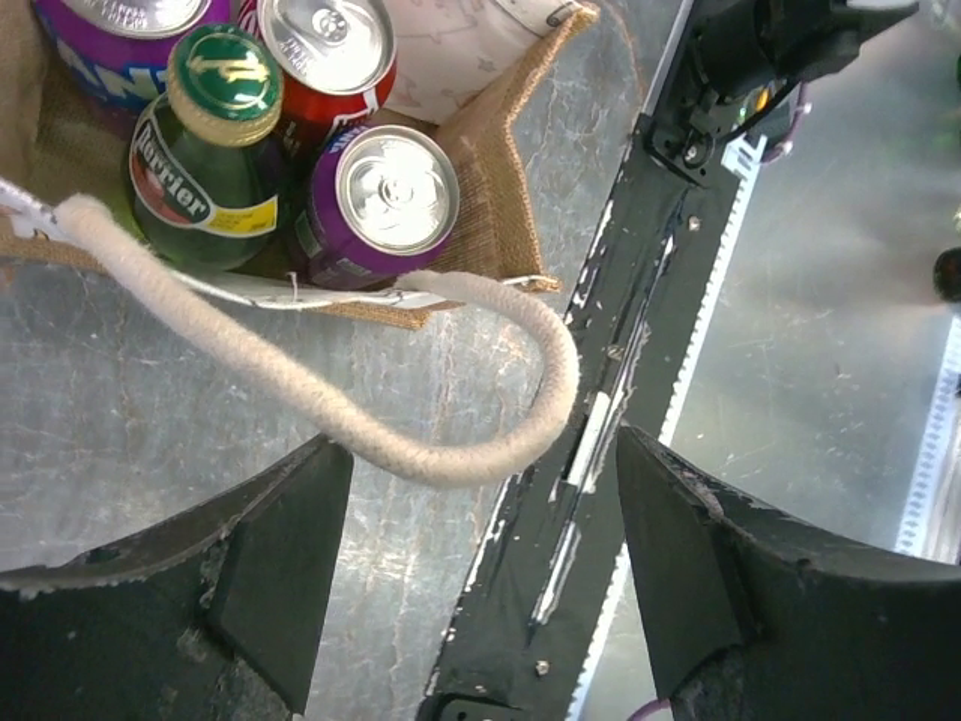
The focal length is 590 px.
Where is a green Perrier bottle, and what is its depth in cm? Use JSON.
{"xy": [204, 158], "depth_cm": 18.3}
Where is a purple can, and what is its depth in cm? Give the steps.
Pixel: (379, 217)
Endpoints: (310, 185), (445, 240)
Size in the image = √((445 − 310)² + (240 − 185)²) = 146 px
Real size ≈ 5.9 cm
Distance = focal length × real size / size in the image = 590 × 5.9 / 146 = 23.8 cm
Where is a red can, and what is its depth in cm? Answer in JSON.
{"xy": [335, 48], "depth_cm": 23.1}
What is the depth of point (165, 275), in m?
0.140
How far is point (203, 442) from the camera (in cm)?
31.5
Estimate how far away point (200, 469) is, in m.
0.314
